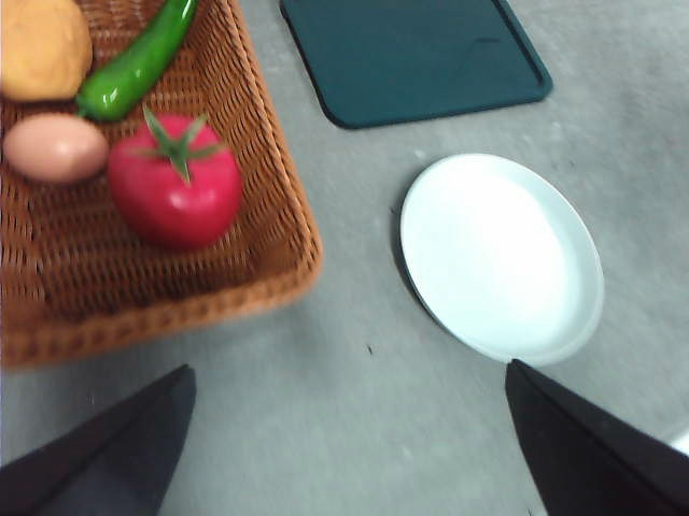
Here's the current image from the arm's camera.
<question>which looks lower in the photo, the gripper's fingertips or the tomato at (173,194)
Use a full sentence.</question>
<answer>In the photo, the gripper's fingertips appear lower than the tomato at (173,194).</answer>
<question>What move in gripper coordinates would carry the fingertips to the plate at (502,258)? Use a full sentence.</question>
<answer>The hand-frame displacement from the fingertips to the plate at (502,258) is 12.9 cm to the right, 7.8 cm down and 29.4 cm forward.</answer>
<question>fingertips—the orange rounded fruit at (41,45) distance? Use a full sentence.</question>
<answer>The distance from the fingertips to the orange rounded fruit at (41,45) is 31.4 cm.</answer>
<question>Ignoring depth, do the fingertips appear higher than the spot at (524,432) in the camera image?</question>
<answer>Yes.</answer>
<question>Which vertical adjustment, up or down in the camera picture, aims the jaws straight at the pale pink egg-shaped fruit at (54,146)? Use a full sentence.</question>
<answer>Pointing the TCP at the pale pink egg-shaped fruit at (54,146) means moving it in the image up.</answer>
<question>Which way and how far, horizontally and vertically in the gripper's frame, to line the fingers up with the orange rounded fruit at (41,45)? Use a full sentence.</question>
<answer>The alignment correction needed for the orange rounded fruit at (41,45) in the gripper's own frame is 19.6 cm to the left and 8.9 cm up.</answer>
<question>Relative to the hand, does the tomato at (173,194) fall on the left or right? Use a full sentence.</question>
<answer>Relative to the gripper, the tomato at (173,194) is on the left.</answer>
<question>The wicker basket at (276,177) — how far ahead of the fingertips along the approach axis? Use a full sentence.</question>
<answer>The remaining forward travel before the fingers are even with the wicker basket at (276,177) is 21.9 cm.</answer>
